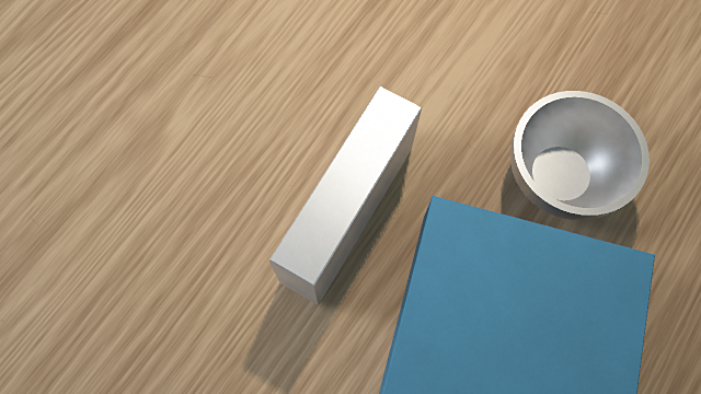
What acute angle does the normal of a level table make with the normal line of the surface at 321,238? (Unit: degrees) 0 degrees
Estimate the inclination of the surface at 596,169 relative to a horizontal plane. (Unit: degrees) 43 degrees
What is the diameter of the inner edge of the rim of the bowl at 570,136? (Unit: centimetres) 7.7 cm
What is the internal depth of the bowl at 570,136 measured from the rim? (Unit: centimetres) 4.0 cm
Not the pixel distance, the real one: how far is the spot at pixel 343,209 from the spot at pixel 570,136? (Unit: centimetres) 18.5 cm
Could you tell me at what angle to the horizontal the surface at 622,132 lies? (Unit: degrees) 82 degrees
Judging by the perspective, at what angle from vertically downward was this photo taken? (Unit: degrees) 19 degrees
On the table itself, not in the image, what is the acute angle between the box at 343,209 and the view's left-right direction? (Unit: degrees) 60 degrees
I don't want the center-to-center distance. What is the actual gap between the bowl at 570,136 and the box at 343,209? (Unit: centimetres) 6.3 cm
